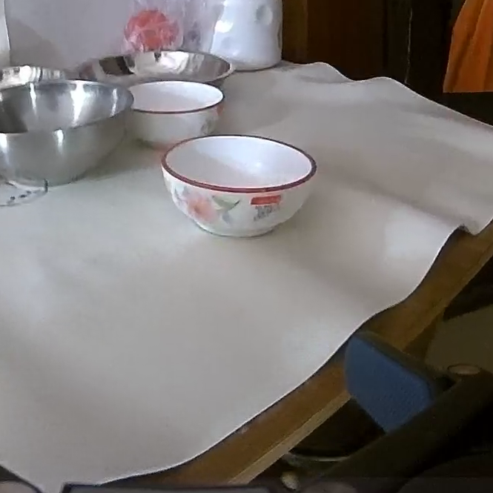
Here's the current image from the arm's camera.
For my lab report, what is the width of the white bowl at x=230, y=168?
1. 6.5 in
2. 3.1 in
2
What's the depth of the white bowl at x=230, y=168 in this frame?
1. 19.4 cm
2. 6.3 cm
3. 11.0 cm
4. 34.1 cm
4
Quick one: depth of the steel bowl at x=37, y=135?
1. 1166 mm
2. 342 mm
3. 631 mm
2
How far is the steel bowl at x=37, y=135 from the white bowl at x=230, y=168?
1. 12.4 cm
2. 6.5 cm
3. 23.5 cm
1
